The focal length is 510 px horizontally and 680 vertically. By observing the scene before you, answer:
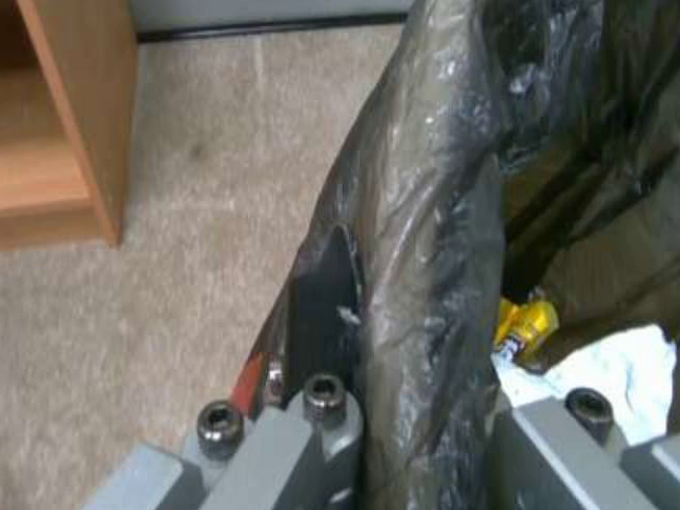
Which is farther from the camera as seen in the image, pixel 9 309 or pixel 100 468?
pixel 9 309

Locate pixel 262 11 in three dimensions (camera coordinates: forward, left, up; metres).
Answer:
(0.800, 0.122, 0.285)

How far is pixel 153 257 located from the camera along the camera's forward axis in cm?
59.9

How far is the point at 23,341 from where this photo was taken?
1.766 feet

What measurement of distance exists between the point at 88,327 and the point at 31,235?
0.126 metres

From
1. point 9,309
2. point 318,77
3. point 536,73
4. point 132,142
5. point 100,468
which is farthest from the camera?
point 318,77

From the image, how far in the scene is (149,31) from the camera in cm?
78.9

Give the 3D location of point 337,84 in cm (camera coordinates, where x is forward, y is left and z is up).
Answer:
(76.2, 0.3, 18.7)

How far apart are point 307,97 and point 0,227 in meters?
0.419

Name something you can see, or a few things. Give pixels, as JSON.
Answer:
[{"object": "yellow wrapper", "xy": [524, 325]}]

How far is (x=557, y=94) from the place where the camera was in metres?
0.149

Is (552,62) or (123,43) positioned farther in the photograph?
(123,43)

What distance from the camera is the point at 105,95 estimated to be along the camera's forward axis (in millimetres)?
595

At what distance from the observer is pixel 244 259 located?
0.604 metres

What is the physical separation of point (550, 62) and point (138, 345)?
499 mm

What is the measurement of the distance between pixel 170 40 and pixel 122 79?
148 mm

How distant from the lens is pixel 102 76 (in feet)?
1.927

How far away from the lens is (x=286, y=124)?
0.716 metres
